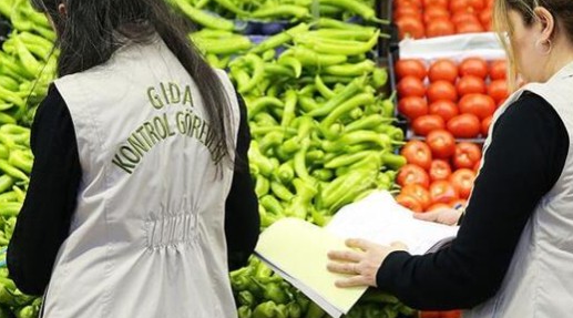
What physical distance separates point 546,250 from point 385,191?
7.27ft

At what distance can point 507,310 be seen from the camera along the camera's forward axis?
4.96m

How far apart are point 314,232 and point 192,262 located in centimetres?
102

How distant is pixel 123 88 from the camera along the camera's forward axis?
499 cm

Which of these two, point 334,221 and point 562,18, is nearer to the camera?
point 562,18

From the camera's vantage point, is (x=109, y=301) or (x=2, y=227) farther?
(x=2, y=227)

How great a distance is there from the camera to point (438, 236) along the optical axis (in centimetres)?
584

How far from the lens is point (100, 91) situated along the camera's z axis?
16.1 ft

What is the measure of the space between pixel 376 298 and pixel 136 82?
149cm

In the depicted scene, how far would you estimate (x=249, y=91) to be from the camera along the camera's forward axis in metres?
8.77

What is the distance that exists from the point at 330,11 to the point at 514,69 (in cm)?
472

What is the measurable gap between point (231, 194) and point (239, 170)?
0.15 m

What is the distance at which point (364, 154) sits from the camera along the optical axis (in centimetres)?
812

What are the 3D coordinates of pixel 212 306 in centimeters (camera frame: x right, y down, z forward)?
(-18, 35, 535)

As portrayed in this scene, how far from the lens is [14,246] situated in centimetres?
520

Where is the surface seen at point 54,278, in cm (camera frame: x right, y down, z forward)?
(-53, 28, 517)

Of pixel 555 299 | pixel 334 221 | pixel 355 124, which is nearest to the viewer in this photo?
pixel 555 299

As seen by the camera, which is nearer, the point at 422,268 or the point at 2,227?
the point at 422,268

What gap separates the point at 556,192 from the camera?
186 inches

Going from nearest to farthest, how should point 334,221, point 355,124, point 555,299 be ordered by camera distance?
point 555,299, point 334,221, point 355,124

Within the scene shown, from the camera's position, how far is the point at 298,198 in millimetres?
7442

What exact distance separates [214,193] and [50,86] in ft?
1.90

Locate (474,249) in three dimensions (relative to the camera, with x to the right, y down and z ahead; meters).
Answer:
(0.41, 0.20, 4.85)
